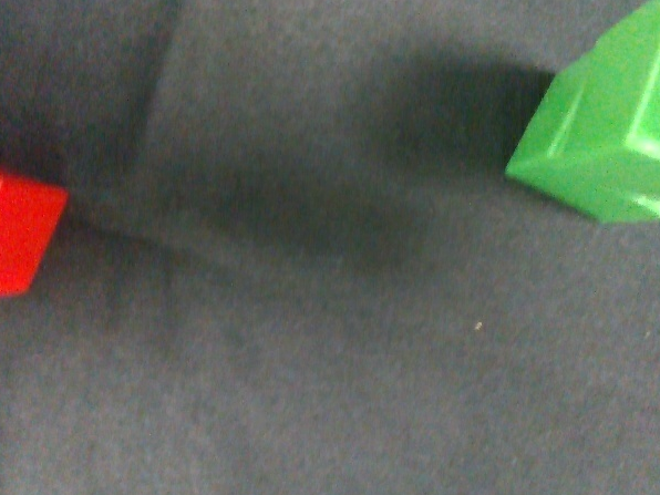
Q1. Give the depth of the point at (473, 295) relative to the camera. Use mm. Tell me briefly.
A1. Looks like 188 mm.

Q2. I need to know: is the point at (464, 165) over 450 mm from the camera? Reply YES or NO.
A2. NO

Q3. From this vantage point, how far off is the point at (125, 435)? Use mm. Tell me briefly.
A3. Around 190 mm.

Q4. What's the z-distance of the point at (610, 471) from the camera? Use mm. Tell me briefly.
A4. 188 mm, roughly.

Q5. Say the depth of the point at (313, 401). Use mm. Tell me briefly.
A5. That's 189 mm.

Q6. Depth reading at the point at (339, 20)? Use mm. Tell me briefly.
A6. It's about 189 mm away.

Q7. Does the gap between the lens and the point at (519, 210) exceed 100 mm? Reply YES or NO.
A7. YES

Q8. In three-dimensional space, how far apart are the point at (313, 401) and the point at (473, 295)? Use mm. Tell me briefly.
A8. About 54 mm, straight-line.

